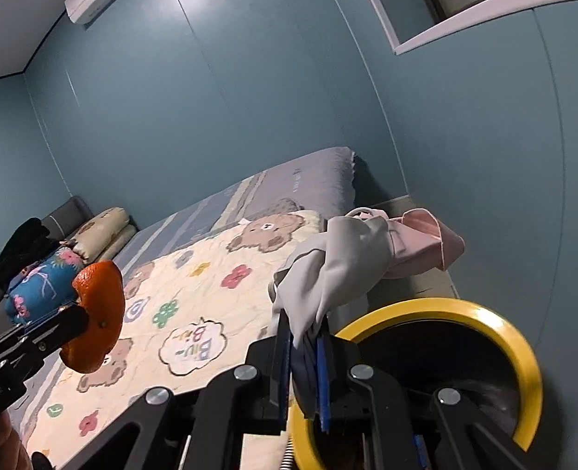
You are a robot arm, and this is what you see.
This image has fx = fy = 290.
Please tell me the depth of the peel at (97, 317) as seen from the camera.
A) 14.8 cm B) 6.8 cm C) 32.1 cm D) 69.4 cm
A) 14.8 cm
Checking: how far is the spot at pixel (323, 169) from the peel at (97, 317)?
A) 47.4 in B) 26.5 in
A) 47.4 in
